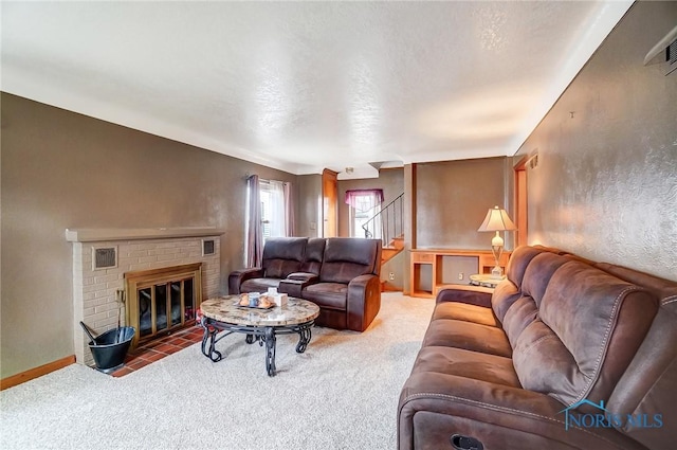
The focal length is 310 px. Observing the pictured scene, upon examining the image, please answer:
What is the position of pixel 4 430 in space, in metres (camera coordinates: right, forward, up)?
(-2.01, 1.88, -1.23)

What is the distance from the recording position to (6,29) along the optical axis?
1.82 metres

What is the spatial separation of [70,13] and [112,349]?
2416 millimetres

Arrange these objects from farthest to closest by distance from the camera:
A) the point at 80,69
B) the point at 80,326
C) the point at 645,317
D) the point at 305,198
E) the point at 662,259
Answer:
the point at 305,198 > the point at 80,326 > the point at 80,69 > the point at 662,259 > the point at 645,317

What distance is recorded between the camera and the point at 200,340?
3.31 m

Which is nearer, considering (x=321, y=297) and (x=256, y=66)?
(x=256, y=66)

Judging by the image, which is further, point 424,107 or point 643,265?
point 424,107

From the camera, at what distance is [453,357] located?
1710 mm

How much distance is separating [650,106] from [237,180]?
4446 mm

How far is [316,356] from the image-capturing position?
9.55 feet

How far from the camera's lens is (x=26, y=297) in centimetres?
247

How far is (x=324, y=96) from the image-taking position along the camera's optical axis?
9.25ft

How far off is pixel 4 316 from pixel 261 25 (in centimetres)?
282

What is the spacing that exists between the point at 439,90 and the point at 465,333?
198 cm

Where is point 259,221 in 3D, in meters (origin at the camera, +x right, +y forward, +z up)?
(-1.25, 4.96, 0.05)

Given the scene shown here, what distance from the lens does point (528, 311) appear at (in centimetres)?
192

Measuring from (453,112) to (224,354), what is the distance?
3.32 m

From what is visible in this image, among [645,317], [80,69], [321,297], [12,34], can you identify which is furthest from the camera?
[321,297]

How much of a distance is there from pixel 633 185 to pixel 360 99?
208 cm

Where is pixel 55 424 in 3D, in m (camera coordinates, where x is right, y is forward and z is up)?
(-1.75, 1.93, -1.23)

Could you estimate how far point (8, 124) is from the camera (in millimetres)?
2377

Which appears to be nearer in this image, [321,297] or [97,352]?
[97,352]

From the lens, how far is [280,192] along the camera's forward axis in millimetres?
5723
